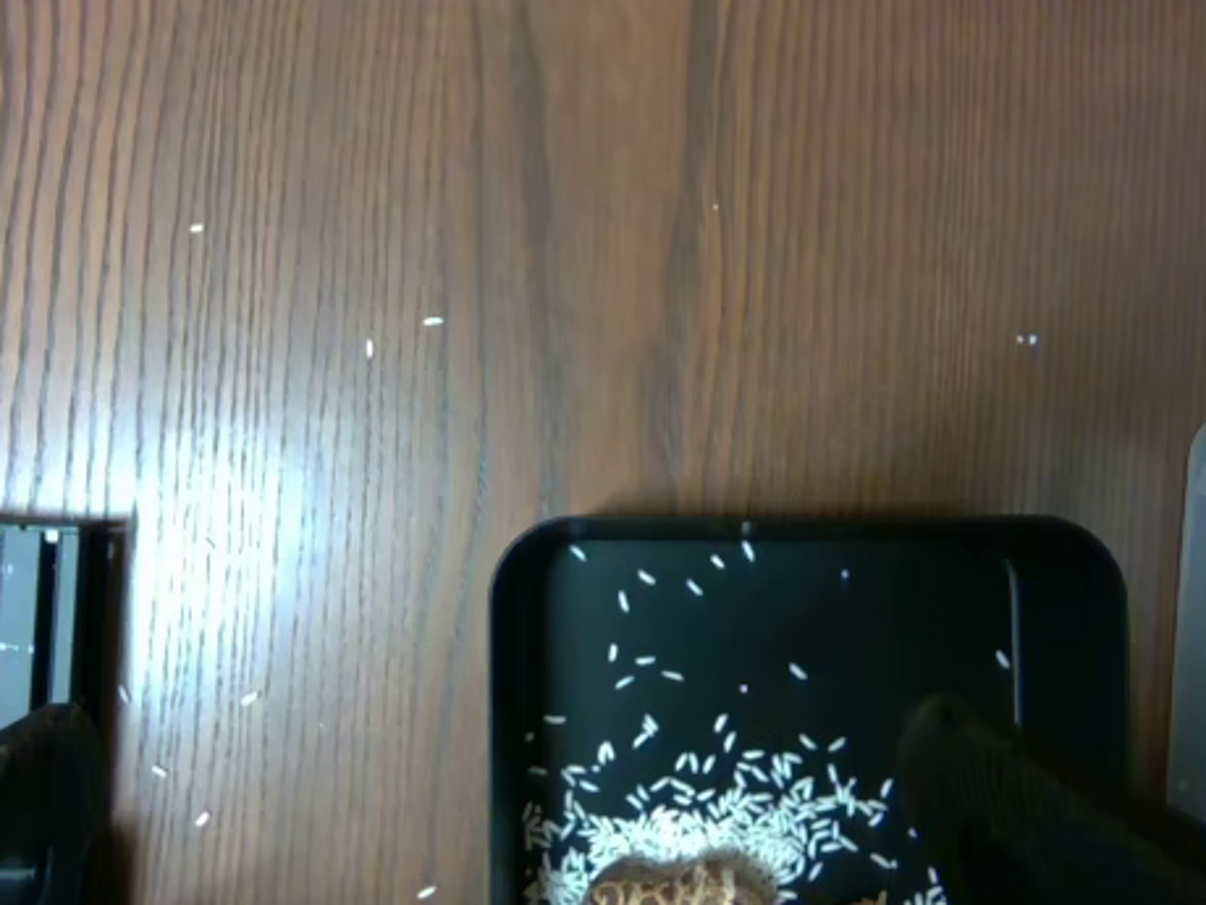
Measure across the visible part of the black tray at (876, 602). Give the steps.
Real size ≈ 18.9 cm
Edges: (491, 714), (1126, 714)
Size in pixels = 1126 - 491 = 635 px
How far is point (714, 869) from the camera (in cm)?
27.6
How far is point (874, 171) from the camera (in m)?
0.29
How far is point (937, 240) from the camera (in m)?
0.29
